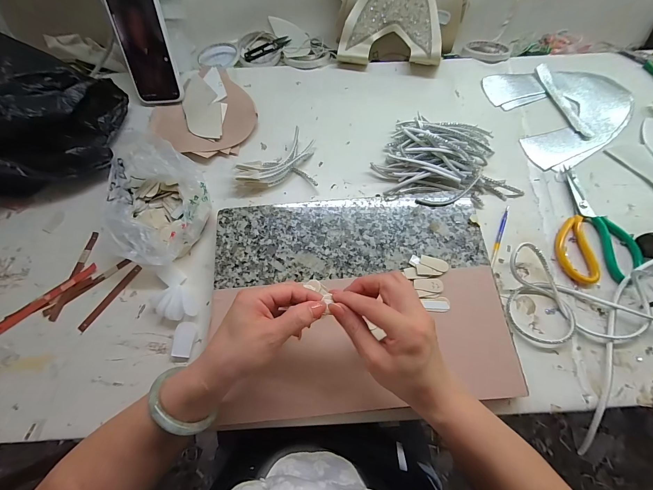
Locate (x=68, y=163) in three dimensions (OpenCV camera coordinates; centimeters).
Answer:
(-40.9, -12.9, 43.9)

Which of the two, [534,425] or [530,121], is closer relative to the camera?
[530,121]

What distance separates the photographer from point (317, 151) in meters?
0.47

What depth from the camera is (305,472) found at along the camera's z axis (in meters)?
0.29

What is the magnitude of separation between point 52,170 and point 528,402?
743 mm

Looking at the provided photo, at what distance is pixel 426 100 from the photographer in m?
0.50

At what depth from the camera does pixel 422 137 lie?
1.393ft

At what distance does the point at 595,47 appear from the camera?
573 millimetres

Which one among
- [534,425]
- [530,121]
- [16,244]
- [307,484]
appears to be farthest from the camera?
[534,425]

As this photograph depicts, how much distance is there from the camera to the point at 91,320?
15.20 inches

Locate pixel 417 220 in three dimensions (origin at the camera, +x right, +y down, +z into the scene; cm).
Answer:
(13.2, -3.5, 40.3)

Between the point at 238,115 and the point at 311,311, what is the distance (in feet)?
1.28

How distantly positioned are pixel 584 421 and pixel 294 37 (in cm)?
147.6

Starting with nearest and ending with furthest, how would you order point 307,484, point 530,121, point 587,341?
point 307,484, point 587,341, point 530,121

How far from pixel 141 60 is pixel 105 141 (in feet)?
0.51

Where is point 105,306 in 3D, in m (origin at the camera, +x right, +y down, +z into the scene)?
(-0.314, 0.087, 0.393)

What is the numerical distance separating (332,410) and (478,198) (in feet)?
1.21

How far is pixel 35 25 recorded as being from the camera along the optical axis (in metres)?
0.60

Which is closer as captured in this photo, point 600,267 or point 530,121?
point 600,267

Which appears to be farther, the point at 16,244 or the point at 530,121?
the point at 530,121

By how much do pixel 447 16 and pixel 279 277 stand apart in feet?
1.82

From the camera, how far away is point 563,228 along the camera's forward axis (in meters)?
0.41

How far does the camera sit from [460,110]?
499 mm
